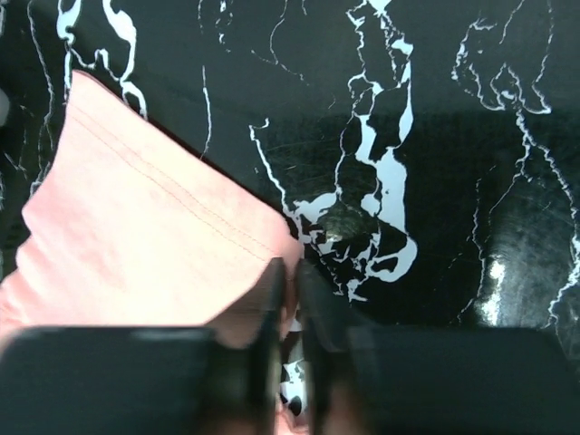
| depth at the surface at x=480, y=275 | 12.6 cm. |
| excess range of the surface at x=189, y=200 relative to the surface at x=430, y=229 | 4.4 cm. |
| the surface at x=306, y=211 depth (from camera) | 15.2 cm. |
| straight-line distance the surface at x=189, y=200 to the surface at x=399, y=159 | 10.1 cm. |
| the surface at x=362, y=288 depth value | 14.5 cm. |
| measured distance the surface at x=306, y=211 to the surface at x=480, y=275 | 7.1 cm. |
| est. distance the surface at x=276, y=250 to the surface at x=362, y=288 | 4.1 cm. |
